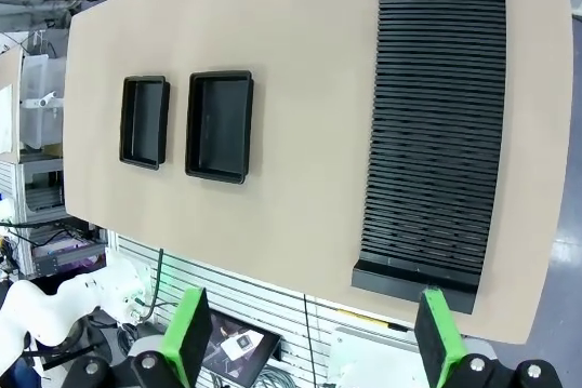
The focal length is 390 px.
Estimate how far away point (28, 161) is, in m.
1.66
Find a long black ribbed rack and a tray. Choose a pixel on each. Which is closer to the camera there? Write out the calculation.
Long black ribbed rack: pixel (438, 111), depth ≈ 48.3 cm
Tray: pixel (219, 110), depth ≈ 68.0 cm
Comparison: 48.3 < 68.0
Closer: long black ribbed rack
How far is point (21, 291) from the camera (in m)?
0.77
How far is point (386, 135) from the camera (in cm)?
52.2
